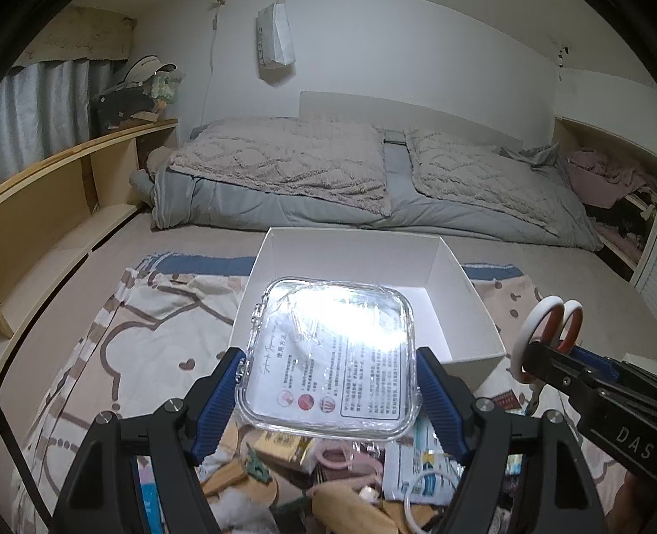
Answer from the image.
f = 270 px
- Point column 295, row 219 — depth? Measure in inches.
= 29.0
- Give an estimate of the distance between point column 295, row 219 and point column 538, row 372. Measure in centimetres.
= 69.3
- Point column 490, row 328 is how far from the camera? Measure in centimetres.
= 28.1
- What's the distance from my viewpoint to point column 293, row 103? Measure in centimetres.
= 95.9
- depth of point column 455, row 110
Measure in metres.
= 0.974
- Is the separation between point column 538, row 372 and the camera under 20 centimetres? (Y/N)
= Y
